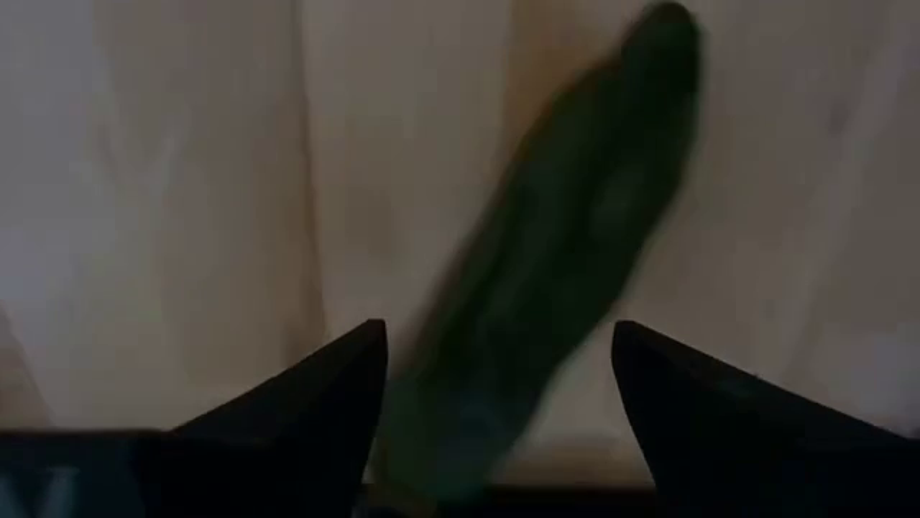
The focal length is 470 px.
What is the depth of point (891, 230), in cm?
13.6
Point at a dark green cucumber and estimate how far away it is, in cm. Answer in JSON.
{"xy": [577, 246], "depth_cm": 12.6}
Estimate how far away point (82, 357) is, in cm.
14.4
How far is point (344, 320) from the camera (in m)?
0.142
